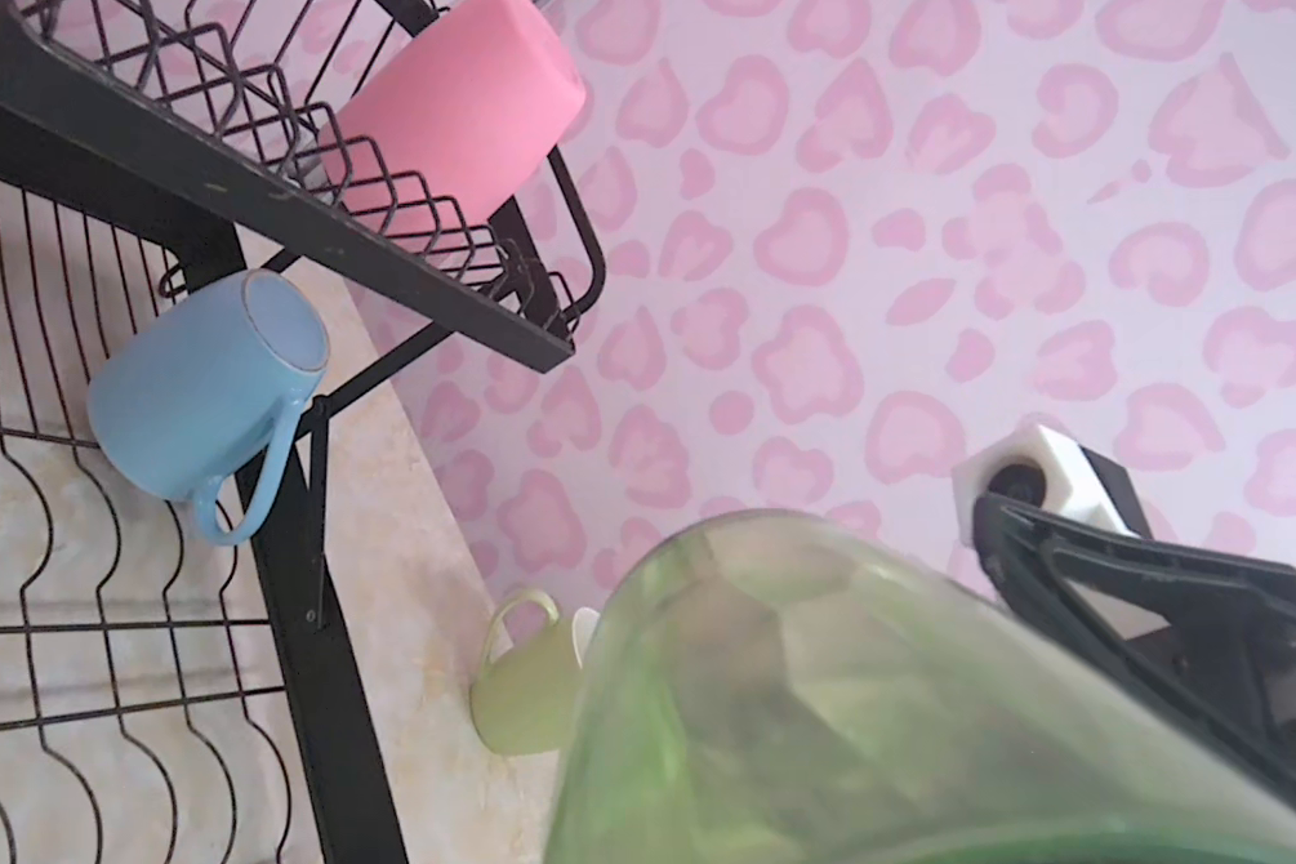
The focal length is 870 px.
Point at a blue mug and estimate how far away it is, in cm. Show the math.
Location: (204, 388)
Edges: (146, 493), (298, 290)
Span in pixels = √((298 − 146)² + (493 − 290)²) = 254 px
Real span ≈ 12.4 cm
Distance from the camera = focal length × real span ÷ span in pixels = 870 × 12.4 ÷ 254 = 42.5 cm
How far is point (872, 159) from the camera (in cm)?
66.2
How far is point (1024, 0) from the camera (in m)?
0.614
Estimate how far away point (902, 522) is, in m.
0.678
